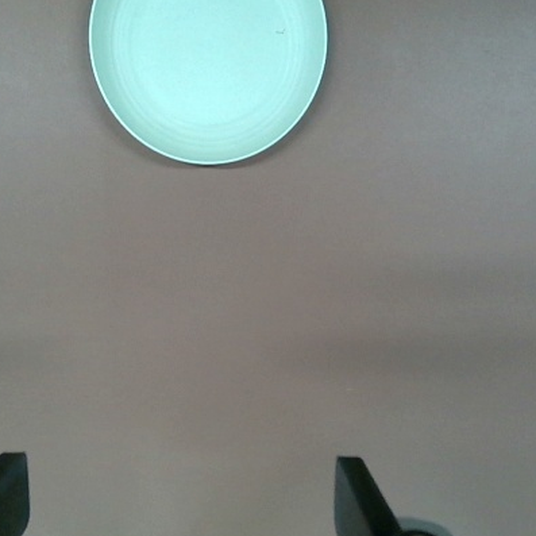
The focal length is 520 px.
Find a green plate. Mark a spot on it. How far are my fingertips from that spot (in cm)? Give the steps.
Where the fingertips would meet: pixel (186, 467), depth ≈ 16.4 cm
Green plate: pixel (207, 54), depth ≈ 51.5 cm
Ahead = object depth - fingertip depth = 51.5 - 16.4 = 35.1 cm
Right of the fingertips ≈ -0.3 cm
Down from the fingertips ≈ -28.0 cm
Straight-line distance = √(ahead² + right² + down²) = √(35.1² + (-0.3)² + (-28.0)²) = 44.9 cm
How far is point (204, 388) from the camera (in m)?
0.584
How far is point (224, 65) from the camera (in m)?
0.517
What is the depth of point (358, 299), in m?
0.558
